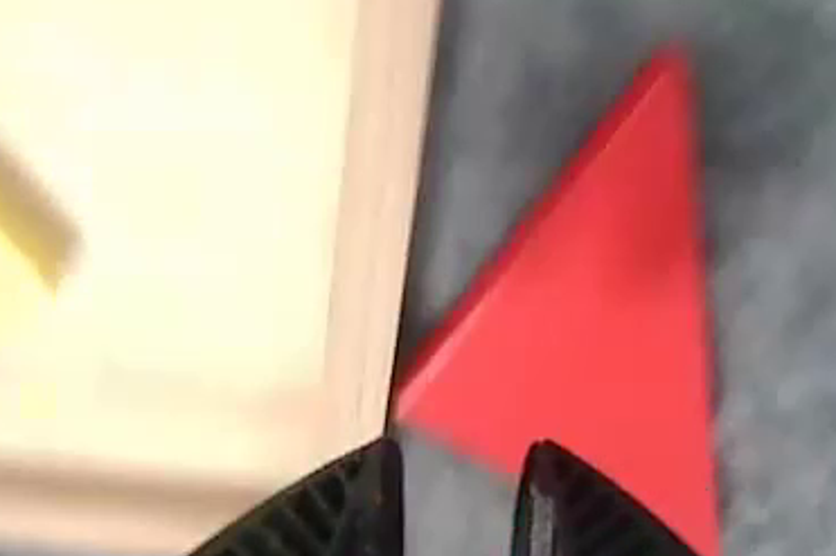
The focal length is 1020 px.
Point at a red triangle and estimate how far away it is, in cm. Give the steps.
Pixel: (575, 343)
Endpoints: (450, 317), (707, 306)
Size in pixels = √((707 − 450)² + (317 − 306)²) = 257 px
Real size ≈ 4.1 cm
Depth = focal length × real size / size in pixels = 1020 × 4.1 / 257 = 16.3 cm
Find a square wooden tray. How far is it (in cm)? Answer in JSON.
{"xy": [174, 1], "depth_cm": 14.2}
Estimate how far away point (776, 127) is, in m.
0.149
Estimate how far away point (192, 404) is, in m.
0.179
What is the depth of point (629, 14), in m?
0.141
